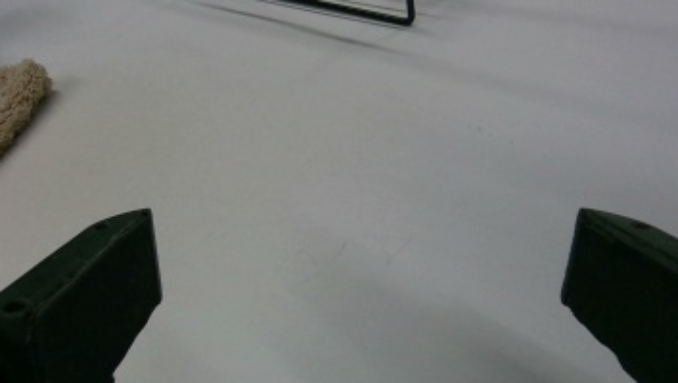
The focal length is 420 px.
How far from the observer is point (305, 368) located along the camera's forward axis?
133mm

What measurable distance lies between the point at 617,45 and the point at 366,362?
0.619ft

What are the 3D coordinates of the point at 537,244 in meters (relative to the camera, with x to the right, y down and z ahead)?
(0.068, 0.018, 0.145)

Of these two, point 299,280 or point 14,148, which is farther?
point 14,148

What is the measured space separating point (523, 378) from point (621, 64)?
0.154 meters

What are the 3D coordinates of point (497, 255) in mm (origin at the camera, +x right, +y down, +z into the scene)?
(54, 22, 145)

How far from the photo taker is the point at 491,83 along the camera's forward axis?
7.98 inches

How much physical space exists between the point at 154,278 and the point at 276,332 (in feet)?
0.208

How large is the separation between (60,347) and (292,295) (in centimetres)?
9.6

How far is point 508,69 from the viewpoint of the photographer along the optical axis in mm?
206

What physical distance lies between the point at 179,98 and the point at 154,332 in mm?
151

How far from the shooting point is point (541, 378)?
4.69 inches

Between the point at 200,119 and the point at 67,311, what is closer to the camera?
the point at 67,311

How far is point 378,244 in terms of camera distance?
15.7 cm

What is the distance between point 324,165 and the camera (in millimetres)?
190

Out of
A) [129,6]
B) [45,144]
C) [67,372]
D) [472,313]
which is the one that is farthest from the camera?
[129,6]

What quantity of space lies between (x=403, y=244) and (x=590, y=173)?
0.248 ft

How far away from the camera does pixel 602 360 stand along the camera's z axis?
11.9 cm

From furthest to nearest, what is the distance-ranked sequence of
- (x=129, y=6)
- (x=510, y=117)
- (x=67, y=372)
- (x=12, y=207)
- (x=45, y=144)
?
(x=129, y=6) → (x=45, y=144) → (x=12, y=207) → (x=510, y=117) → (x=67, y=372)

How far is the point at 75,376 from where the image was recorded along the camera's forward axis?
0.205 ft

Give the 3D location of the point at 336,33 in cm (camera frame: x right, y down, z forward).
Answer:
(-0.2, -9.9, 26.2)

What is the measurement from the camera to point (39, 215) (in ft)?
0.682

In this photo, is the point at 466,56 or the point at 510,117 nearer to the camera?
the point at 510,117
